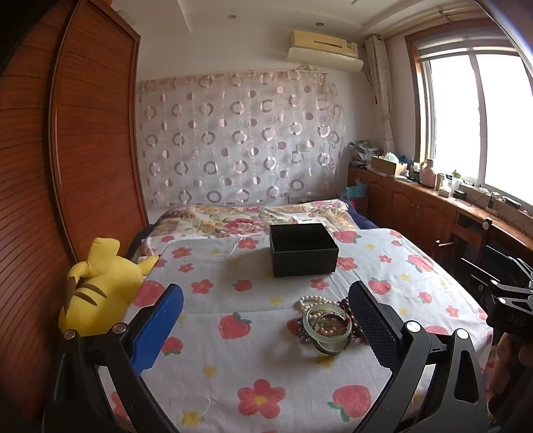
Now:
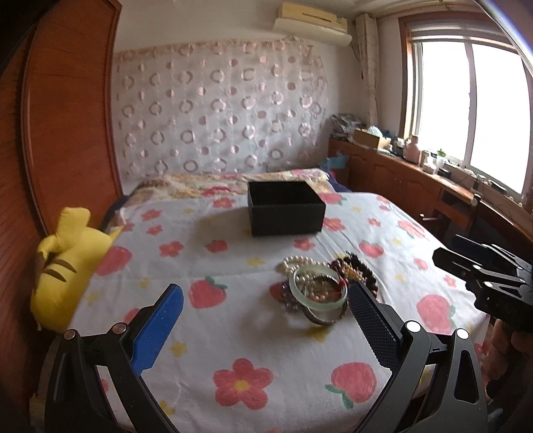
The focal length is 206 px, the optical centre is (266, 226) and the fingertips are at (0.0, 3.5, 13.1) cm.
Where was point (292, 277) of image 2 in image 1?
[306, 315]
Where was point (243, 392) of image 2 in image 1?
[261, 405]
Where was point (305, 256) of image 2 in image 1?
[319, 296]
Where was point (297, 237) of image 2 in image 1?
[314, 277]
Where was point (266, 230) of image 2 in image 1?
[286, 271]
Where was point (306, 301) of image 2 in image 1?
[316, 335]
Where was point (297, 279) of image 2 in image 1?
[310, 317]
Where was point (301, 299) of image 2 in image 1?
[312, 334]
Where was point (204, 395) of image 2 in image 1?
[230, 406]
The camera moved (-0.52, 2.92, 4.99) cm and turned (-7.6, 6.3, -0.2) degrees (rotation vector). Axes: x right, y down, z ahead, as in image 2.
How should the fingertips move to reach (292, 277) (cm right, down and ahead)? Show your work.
Same point in image 1: (306, 315)
Lens distortion: too large to triangulate
Depth ≈ 23.8 cm
Right of the camera ≈ 3.1 cm
Down from the camera ≈ 6.1 cm
Offset = (right, down, depth) - fingertips = (3.1, 6.1, 23.8) - (0.0, 3.5, 13.1) = (3.1, 2.6, 10.7) cm
Is that point where the fingertips would close? no
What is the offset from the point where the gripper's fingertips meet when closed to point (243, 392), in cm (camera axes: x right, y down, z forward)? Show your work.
Same point in image 1: (261, 405)
Lens distortion: too large to triangulate
Depth ≈ 13.9 cm
Right of the camera ≈ -2.0 cm
Down from the camera ≈ 15.0 cm
Offset = (right, down, depth) - fingertips = (-2.0, 15.0, 13.9) - (0.0, 3.5, 13.1) = (-2.0, 11.5, 0.8) cm
Is that point where the fingertips would close? no
